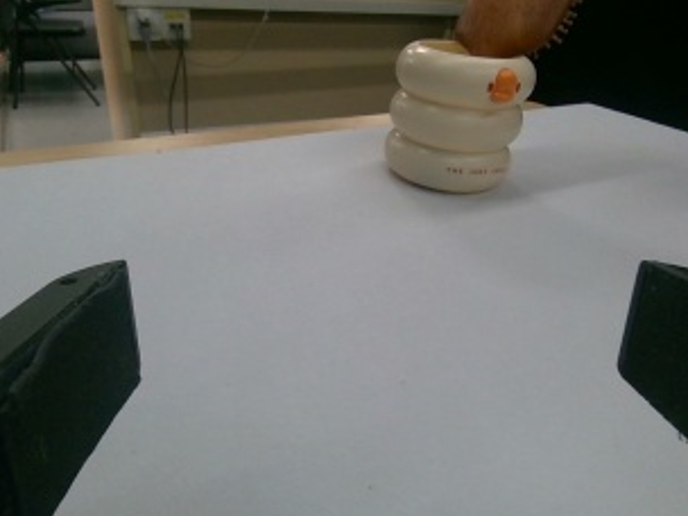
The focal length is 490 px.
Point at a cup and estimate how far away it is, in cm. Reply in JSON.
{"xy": [458, 114], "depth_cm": 35.3}
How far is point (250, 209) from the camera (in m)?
0.346
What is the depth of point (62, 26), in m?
2.875
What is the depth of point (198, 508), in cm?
16.0
